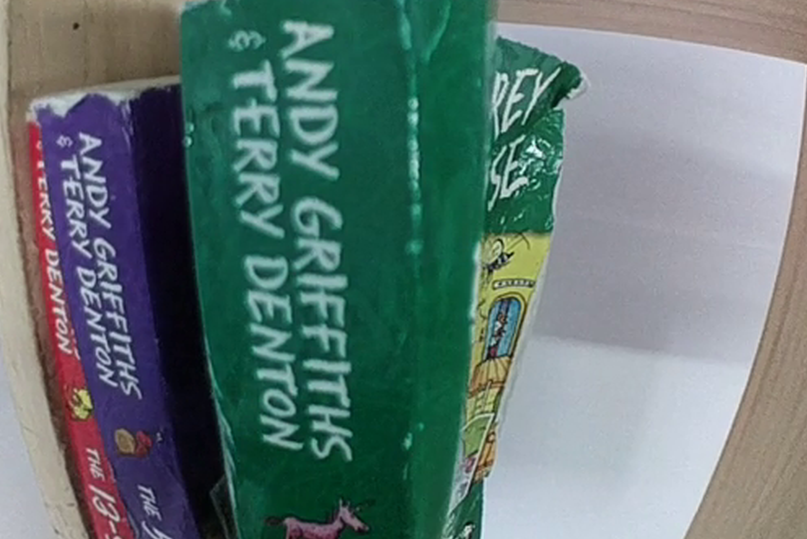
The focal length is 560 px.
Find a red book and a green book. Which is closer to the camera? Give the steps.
Red book: pixel (114, 525), depth ≈ 10.2 cm
Green book: pixel (339, 311), depth ≈ 5.2 cm
Comparison: 5.2 < 10.2
Closer: green book
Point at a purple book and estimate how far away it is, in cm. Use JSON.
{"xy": [129, 391], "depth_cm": 7.5}
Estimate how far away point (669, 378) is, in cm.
41.3
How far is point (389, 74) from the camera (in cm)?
4.5
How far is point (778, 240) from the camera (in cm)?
34.9
